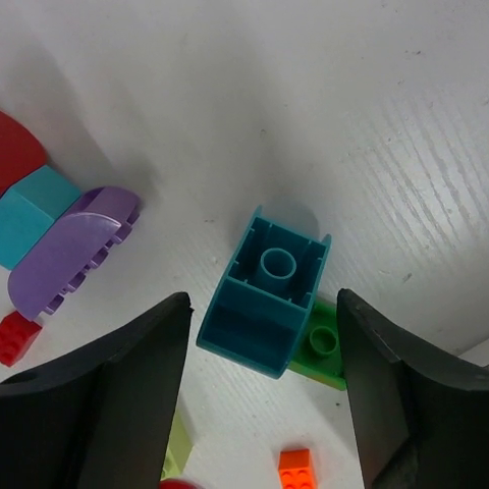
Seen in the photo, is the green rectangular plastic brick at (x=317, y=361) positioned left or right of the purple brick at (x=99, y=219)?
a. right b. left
a.
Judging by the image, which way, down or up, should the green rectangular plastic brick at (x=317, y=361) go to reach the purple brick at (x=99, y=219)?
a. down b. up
b.
